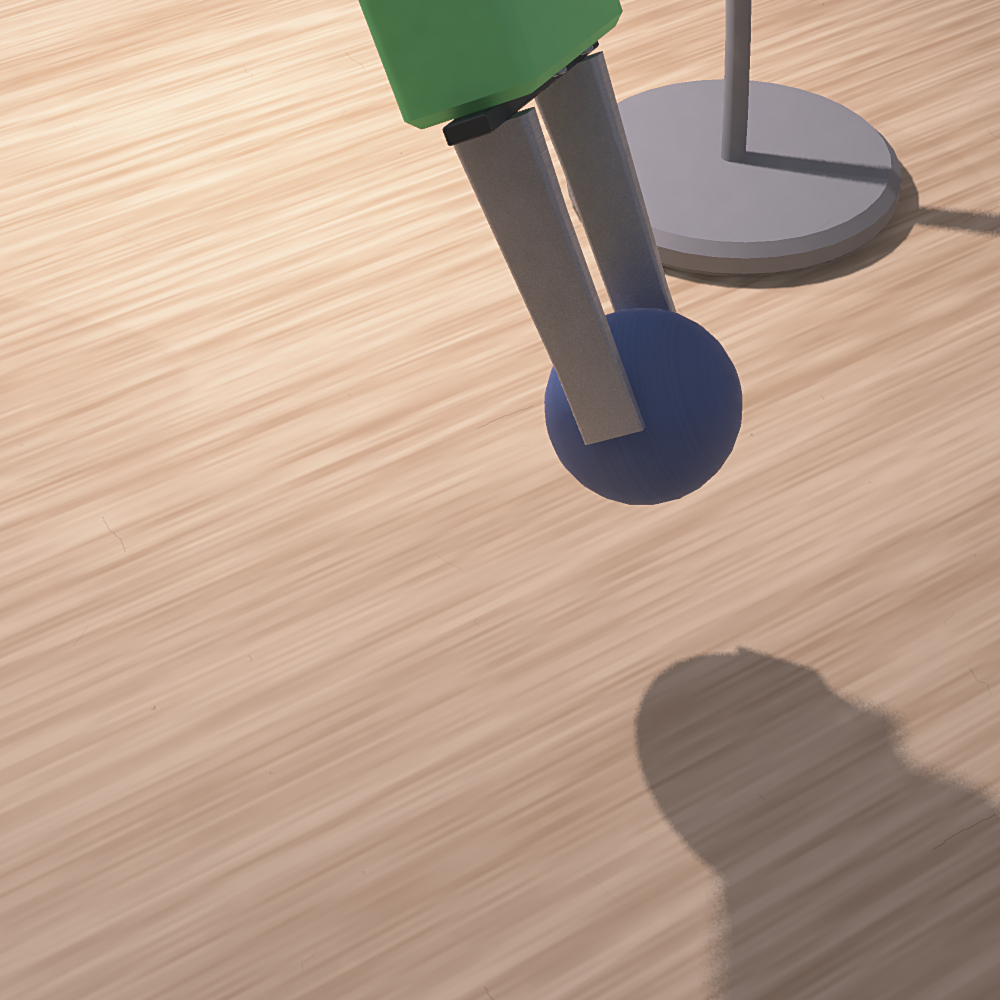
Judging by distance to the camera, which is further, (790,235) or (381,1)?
(790,235)

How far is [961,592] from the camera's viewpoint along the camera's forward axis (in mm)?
754

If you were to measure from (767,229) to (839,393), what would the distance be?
0.10m

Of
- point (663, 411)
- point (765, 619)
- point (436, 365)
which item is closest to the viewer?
point (663, 411)

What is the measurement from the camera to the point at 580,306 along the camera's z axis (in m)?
0.65

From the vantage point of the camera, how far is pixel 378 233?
37.06 inches

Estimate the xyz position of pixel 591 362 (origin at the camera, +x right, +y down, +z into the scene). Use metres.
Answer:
(0.029, -0.043, 0.657)

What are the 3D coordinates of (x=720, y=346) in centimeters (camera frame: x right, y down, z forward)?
(7.3, -5.1, 69.2)

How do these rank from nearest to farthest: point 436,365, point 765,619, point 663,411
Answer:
1. point 663,411
2. point 765,619
3. point 436,365

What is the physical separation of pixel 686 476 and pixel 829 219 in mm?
271

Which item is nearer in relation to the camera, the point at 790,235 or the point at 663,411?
the point at 663,411

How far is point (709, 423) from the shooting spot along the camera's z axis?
0.68m

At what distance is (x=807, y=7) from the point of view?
110.3 centimetres

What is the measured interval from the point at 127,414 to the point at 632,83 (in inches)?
13.54

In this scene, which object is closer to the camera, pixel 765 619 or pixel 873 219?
pixel 765 619

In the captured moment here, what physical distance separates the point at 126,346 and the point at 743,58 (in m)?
0.30

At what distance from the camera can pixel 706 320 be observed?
88.6cm

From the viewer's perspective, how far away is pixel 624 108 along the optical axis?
98.8 cm

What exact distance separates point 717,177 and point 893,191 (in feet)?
0.26

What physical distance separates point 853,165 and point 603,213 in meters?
0.27

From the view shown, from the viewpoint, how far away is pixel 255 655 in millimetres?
735

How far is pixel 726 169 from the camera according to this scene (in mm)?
945

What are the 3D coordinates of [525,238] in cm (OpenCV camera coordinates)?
(0.8, -8.1, 64.1)
